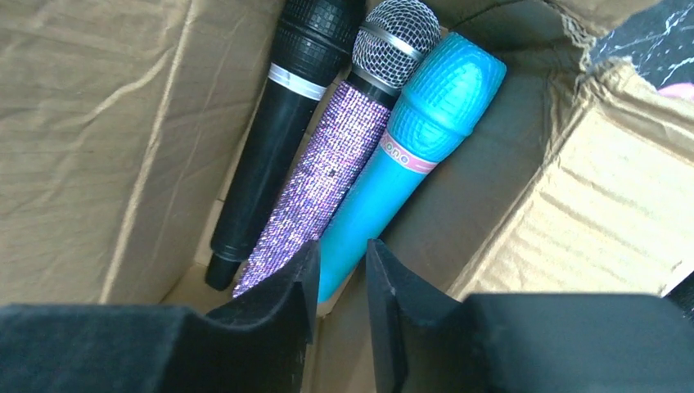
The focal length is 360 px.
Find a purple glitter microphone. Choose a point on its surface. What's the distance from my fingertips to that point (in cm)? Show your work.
Where the fingertips would meet: pixel (328, 242), depth ~ 14.9 cm
Purple glitter microphone: pixel (398, 36), depth ~ 20.1 cm
Forward = object depth - fingertip depth = 20.1 - 14.9 = 5.2 cm
Right of the fingertips ~ 3.7 cm
Down from the fingertips ~ -11.1 cm
Straight-line distance = sqrt(forward**2 + right**2 + down**2) = sqrt(5.2**2 + 3.7**2 + (-11.1)**2) = 12.8 cm
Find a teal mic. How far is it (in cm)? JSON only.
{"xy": [452, 88], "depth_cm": 18.4}
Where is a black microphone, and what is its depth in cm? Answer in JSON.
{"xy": [319, 24], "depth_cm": 20.4}
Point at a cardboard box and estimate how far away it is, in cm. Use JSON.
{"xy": [550, 210], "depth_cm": 14.0}
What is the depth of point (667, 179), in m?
0.128
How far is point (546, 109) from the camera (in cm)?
14.8
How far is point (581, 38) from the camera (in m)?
0.129
